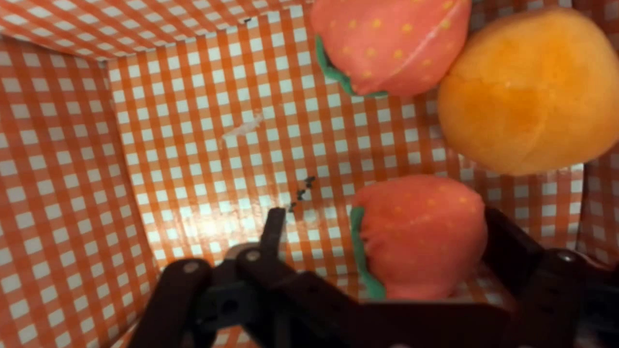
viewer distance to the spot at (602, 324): 11 centimetres.
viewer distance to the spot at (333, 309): 9 centimetres.
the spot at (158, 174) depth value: 21 centimetres.
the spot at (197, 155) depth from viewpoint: 20 centimetres.
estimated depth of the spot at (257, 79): 18 centimetres.
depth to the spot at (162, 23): 17 centimetres.
